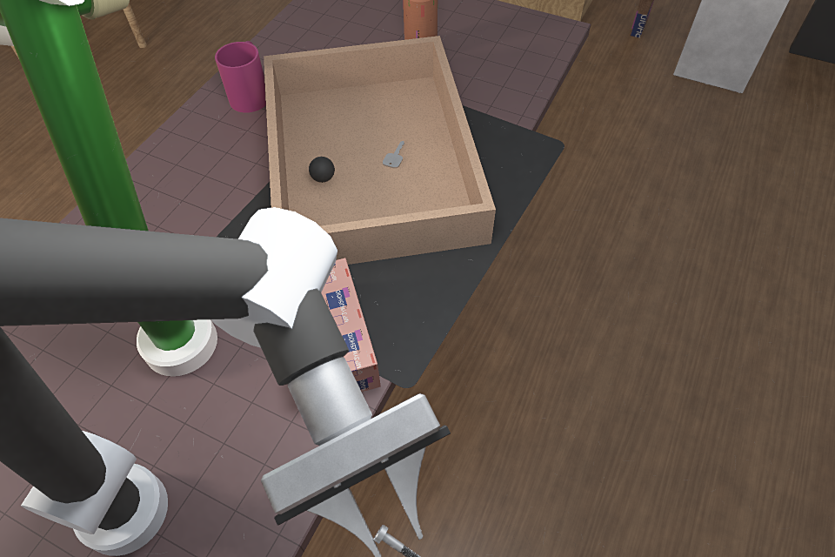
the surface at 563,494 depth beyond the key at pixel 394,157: 36.5 centimeters
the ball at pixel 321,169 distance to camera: 95.0 centimeters
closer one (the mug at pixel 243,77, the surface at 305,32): the mug at pixel 243,77
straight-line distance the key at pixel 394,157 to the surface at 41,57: 56.9 centimeters
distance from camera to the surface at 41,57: 50.2 centimeters
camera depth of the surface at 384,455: 40.1 centimeters
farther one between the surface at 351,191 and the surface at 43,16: the surface at 351,191
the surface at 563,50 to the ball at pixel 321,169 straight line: 53.8 centimeters
